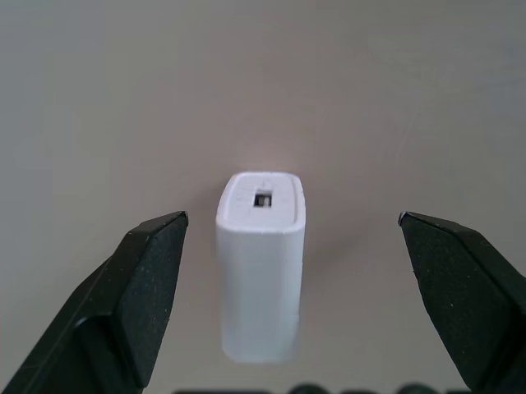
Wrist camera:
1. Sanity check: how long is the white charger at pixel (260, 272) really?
It measures roughly 2.5 in.
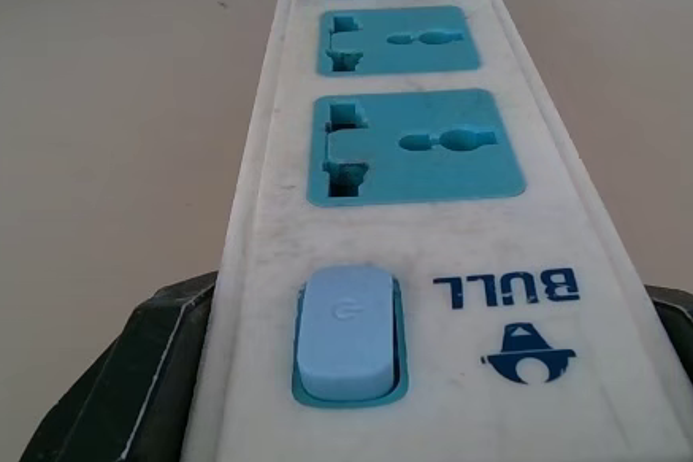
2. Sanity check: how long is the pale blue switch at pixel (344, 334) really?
It measures roughly 0.7 in.
